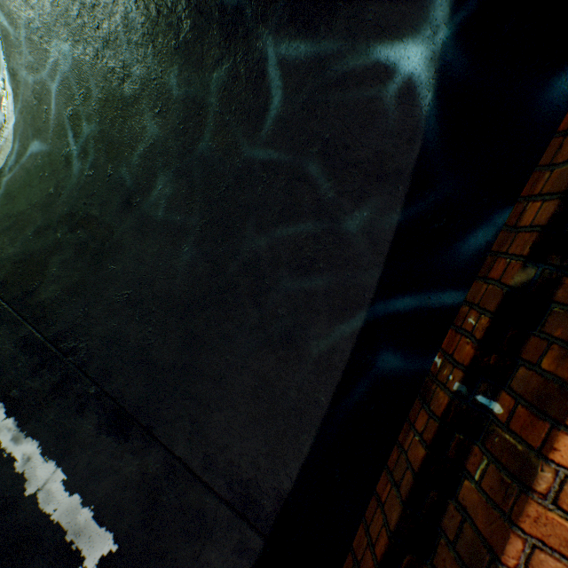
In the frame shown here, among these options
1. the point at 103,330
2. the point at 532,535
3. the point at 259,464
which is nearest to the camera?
the point at 532,535

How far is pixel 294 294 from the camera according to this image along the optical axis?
5.27 feet

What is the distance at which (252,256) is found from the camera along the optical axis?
1.73 meters

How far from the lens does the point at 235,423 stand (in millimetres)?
1515

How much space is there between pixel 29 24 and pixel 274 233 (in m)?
2.97

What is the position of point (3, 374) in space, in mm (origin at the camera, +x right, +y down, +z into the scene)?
(-1837, 597, 1863)

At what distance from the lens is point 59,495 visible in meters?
1.43

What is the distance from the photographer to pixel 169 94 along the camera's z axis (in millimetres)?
1906

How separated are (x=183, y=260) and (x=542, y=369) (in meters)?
1.84

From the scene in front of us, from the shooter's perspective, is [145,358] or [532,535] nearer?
[532,535]

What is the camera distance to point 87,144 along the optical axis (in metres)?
2.40

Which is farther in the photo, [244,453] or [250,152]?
[250,152]

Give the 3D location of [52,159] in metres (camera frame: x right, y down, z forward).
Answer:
(-2.13, -1.15, 2.62)

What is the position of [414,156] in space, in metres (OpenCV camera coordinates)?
(0.59, -0.58, 1.30)

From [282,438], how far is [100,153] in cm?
255

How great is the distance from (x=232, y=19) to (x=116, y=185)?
143cm

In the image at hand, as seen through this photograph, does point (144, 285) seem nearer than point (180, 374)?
No

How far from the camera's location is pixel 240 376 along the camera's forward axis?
1602 millimetres

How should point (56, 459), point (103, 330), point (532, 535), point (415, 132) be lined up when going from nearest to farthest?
1. point (532, 535)
2. point (415, 132)
3. point (56, 459)
4. point (103, 330)

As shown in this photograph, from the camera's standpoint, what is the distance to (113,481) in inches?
57.3

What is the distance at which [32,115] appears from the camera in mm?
2744

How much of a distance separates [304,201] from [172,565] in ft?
6.01

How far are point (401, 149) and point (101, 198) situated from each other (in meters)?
2.26
